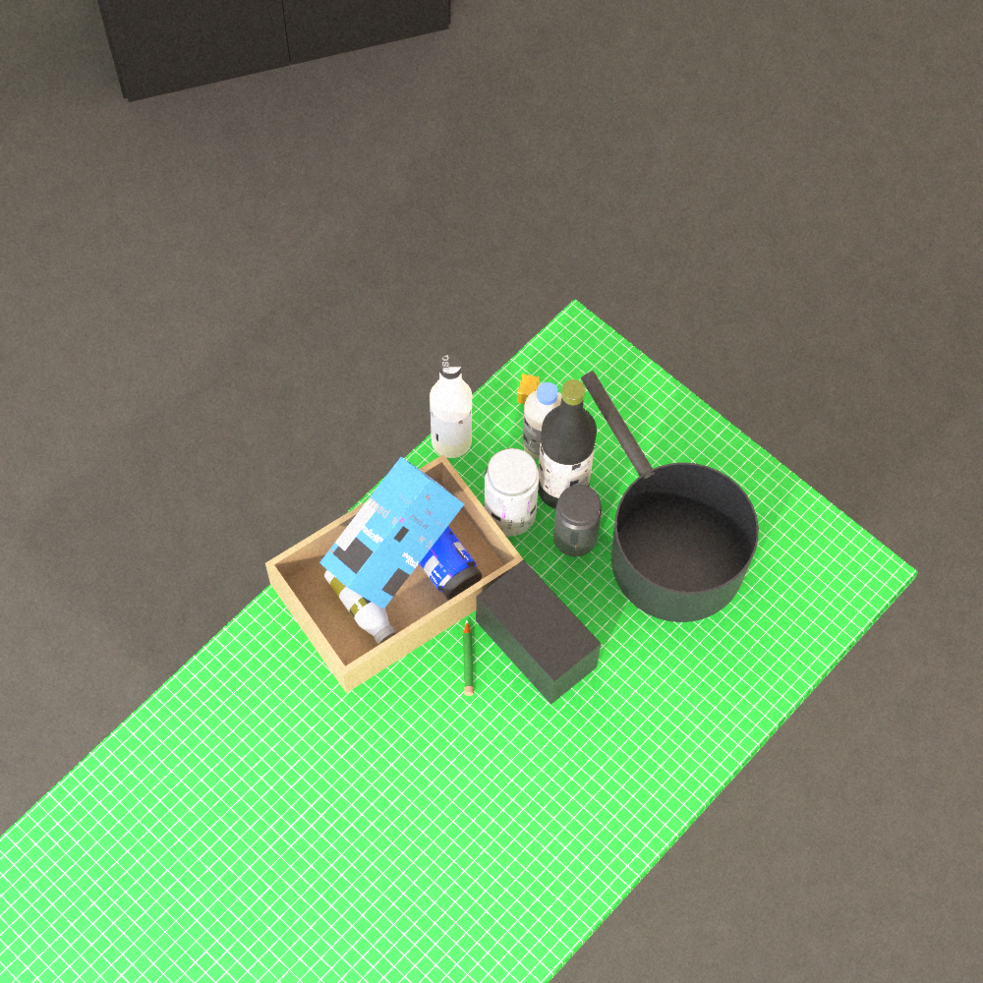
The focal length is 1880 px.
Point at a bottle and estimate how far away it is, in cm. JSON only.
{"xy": [566, 445], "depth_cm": 256.7}
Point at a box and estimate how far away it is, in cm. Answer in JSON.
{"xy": [537, 631], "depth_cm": 255.9}
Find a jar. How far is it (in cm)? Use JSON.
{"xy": [577, 520], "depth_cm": 260.5}
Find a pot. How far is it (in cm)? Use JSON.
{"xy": [677, 531], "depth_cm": 272.7}
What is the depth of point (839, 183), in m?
4.10
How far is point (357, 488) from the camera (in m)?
3.77
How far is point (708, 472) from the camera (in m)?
2.66
